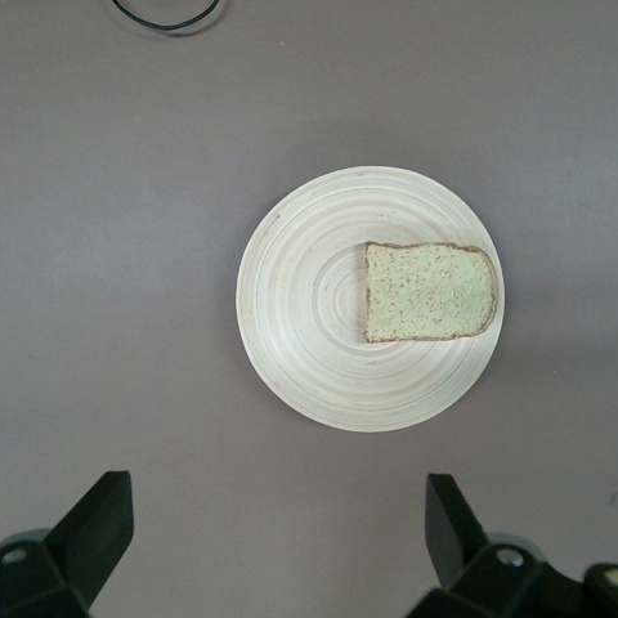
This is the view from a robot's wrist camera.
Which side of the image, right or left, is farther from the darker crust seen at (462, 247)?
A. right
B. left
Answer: B
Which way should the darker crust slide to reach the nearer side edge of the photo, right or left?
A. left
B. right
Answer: B
